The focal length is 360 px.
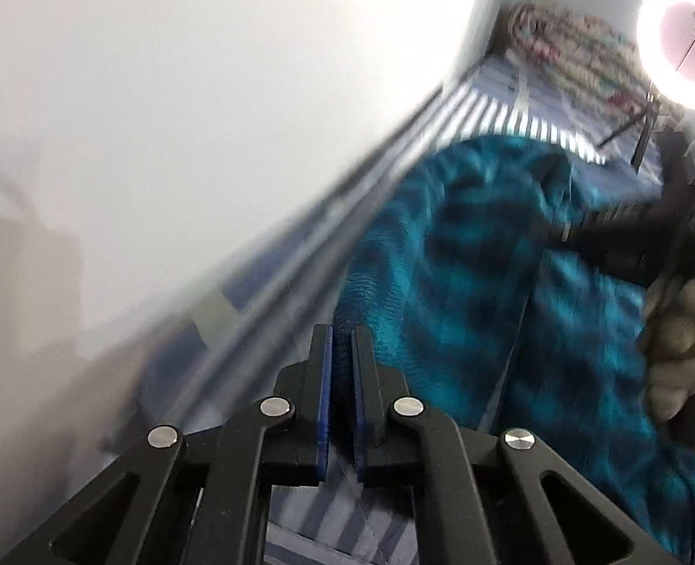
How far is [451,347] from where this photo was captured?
22.6cm

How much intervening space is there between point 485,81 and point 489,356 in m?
0.797

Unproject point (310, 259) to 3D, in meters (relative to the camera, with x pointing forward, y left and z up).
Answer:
(0.254, 0.027, 0.016)

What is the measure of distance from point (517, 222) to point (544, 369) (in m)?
0.119

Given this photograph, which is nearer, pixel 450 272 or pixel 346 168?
pixel 450 272

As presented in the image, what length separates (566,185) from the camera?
35.6 centimetres

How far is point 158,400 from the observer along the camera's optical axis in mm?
174

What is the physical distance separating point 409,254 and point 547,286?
126mm

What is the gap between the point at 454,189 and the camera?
0.315 metres

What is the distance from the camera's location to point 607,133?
76.0 cm

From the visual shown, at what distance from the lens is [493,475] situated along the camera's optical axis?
0.217ft

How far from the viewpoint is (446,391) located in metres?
0.208

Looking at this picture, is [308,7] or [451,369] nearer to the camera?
[308,7]

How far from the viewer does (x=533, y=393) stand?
207mm

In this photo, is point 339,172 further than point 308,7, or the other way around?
point 339,172

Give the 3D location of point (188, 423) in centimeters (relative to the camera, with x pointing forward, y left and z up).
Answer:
(16.5, 8.2, -7.6)

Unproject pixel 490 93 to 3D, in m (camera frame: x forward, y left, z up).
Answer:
(0.676, -0.328, 0.417)

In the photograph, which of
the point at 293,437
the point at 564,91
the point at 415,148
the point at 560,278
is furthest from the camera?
the point at 564,91

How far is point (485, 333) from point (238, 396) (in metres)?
0.164

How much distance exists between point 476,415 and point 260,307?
0.495 ft

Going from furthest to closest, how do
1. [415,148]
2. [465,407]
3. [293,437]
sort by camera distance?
[415,148], [465,407], [293,437]

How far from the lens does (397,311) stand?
0.716ft

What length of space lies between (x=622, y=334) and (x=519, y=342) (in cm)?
12.5
